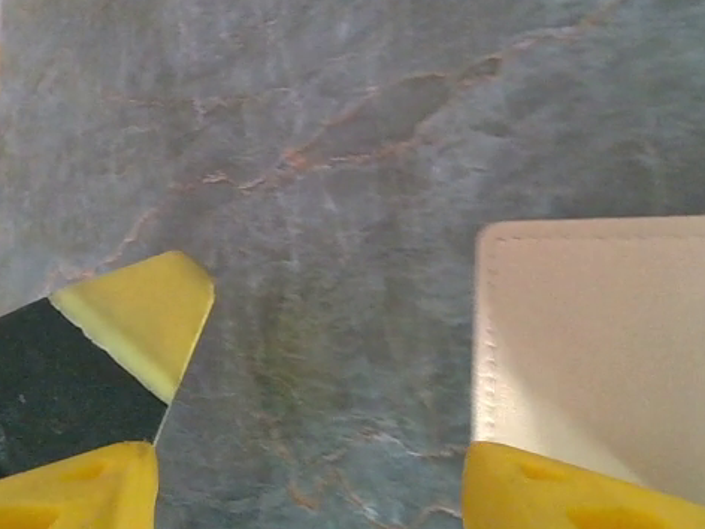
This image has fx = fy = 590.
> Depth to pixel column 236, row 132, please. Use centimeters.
Estimated at 19.7 centimeters.
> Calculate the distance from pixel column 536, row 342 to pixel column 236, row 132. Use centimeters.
12.6 centimeters or so.
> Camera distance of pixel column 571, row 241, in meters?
0.112 meters, roughly.
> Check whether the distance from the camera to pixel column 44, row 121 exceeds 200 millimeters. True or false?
True.
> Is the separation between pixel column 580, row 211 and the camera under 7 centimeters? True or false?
False.
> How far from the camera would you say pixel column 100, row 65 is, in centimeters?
Its depth is about 27.4 centimeters.
